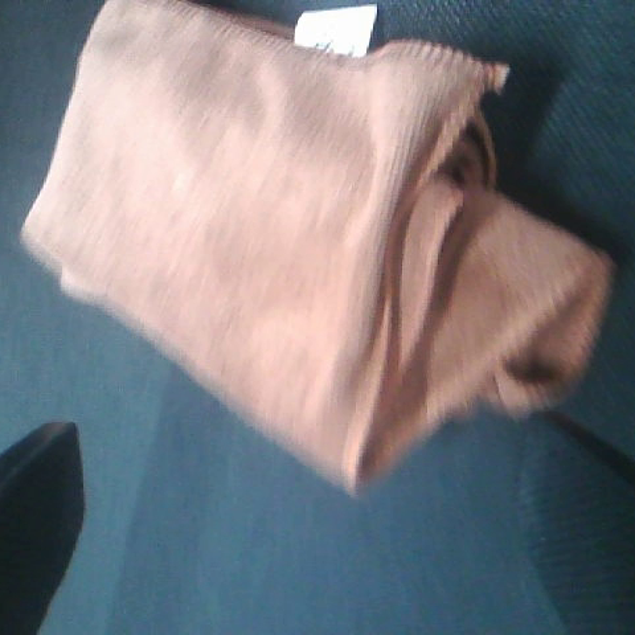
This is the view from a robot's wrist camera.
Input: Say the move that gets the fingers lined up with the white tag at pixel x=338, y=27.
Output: right by 1.5 centimetres and up by 7.6 centimetres
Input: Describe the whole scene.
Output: A crumpled, folded piece of peach-orange ribbed cloth with a small white label lies on a dark blue-green surface. Dark shapes that look like gripper fingers reach in from the lower left and lower right edges.
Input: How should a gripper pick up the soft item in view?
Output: Pinch a raised fold of the fabric and lift it gently, since it is soft and will change shape.
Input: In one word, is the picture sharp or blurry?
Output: Blurry
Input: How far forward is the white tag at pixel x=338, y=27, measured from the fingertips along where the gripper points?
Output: 11.4 centimetres
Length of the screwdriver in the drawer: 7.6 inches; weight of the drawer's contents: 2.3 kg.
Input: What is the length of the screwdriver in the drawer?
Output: The screwdriver in the drawer is 7.6 inches long.
